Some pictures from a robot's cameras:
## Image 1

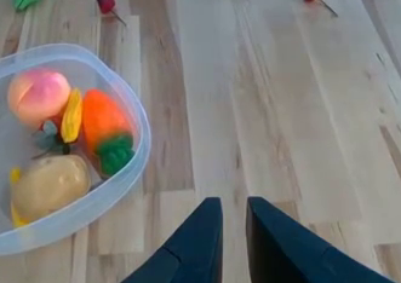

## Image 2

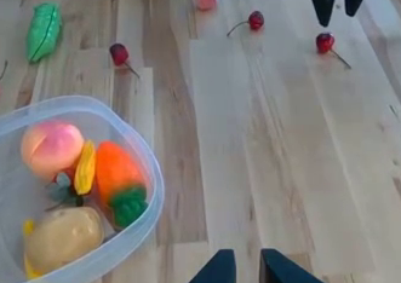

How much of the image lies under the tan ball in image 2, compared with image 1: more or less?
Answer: less
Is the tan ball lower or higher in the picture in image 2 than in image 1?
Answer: lower
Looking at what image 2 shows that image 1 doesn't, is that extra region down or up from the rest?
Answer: up
